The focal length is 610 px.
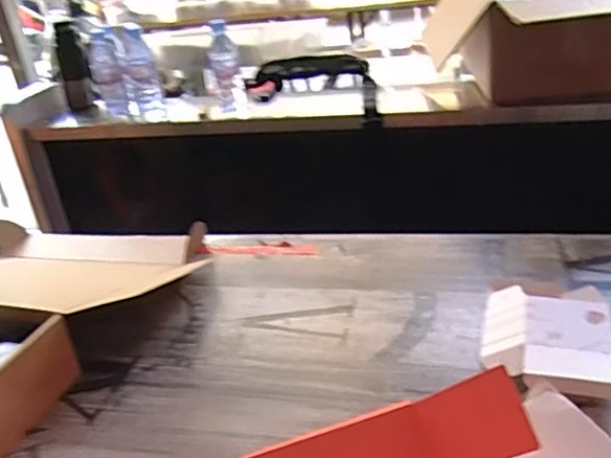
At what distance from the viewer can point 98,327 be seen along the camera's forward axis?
0.759m

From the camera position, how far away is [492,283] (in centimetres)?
75.3

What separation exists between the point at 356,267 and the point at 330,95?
1.878 feet

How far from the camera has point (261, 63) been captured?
154.9cm

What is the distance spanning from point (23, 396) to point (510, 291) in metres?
0.548

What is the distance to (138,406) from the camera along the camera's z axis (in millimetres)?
643

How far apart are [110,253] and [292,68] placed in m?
0.698

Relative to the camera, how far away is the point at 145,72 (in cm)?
136.2

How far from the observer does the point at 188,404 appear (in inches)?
24.98

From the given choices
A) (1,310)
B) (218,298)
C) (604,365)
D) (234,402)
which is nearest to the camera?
(604,365)

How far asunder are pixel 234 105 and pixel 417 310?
734mm

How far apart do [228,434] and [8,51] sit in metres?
2.494

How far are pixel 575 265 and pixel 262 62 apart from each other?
1.010 meters

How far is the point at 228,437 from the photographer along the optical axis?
59.3cm

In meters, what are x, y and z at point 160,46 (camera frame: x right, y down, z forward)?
(-0.389, -0.490, 1.632)

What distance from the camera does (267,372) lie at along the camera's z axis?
2.192ft

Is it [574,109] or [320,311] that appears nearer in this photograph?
[320,311]

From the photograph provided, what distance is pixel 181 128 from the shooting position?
140.5 cm

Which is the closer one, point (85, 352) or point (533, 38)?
point (85, 352)

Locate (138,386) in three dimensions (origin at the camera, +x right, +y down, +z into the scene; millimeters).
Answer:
(-185, 175, 674)

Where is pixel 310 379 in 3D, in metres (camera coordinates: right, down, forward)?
(0.005, 0.160, 0.649)

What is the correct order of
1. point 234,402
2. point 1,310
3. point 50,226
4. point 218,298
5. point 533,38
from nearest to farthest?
point 234,402 < point 1,310 < point 218,298 < point 533,38 < point 50,226

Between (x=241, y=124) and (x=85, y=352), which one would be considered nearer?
(x=85, y=352)
